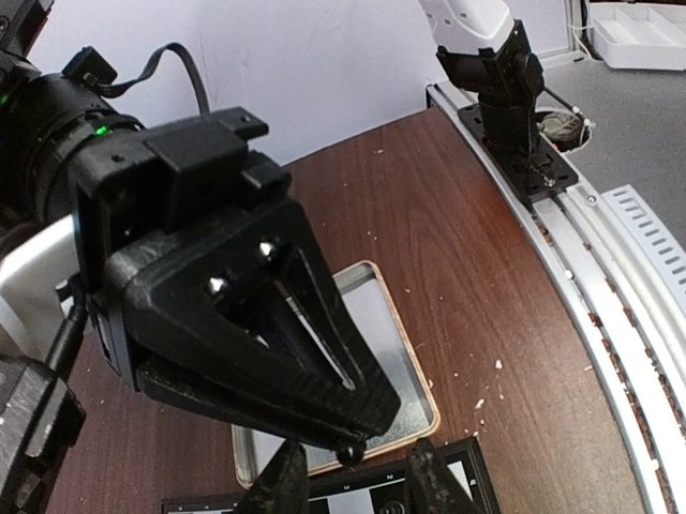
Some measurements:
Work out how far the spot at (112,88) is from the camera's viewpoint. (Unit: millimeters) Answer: 129
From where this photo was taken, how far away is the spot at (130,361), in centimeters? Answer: 9.5
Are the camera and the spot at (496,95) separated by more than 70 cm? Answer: Nope.
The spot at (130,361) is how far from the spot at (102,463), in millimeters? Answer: 384
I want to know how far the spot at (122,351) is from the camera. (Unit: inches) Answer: 3.7
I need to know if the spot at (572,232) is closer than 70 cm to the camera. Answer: Yep.
